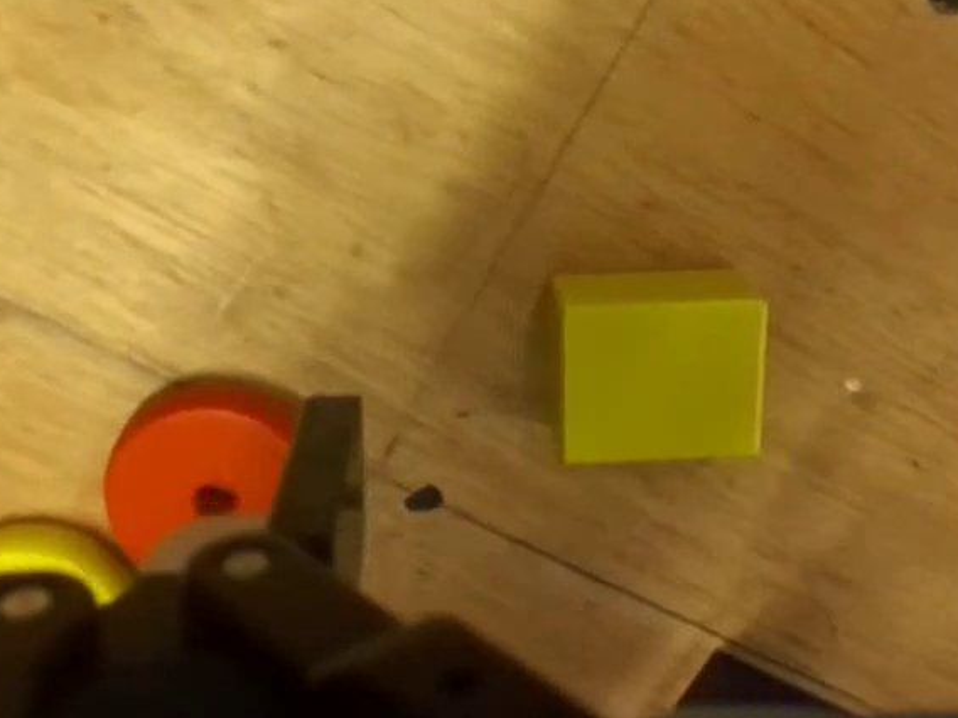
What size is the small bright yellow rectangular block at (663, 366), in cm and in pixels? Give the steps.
Real size ~ 3.1 cm
Endpoints: (556, 370), (763, 363)
Apparent size = sqrt((763 - 556)**2 + (370 - 363)**2) = 207 px
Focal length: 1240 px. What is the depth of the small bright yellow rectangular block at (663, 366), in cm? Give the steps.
Depth = focal length * real size / apparent size = 1240 * 3.1 / 207 = 18.6 cm
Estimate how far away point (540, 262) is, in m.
0.194
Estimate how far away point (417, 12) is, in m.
0.181
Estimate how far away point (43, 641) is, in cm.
10.2
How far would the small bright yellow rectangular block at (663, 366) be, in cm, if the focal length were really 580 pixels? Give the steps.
Depth = focal length * real size / apparent size = 580 * 3.1 / 207 = 8.7 cm
